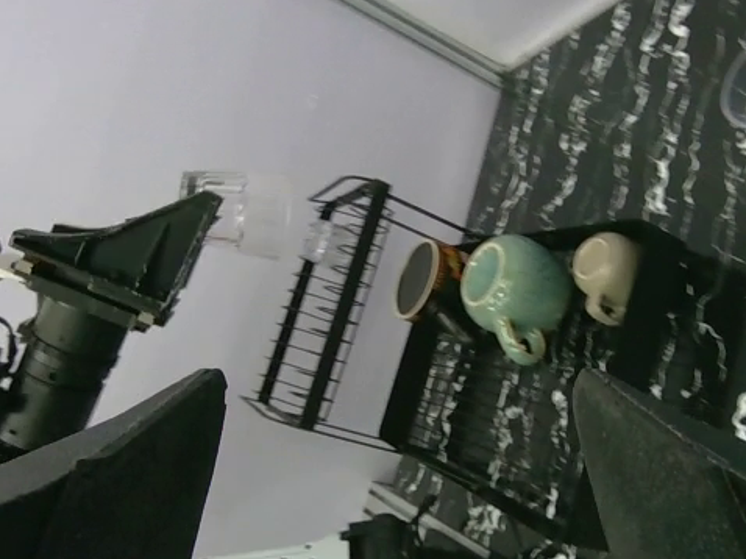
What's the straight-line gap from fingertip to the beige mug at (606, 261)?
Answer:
I'd put it at 16.9 inches.
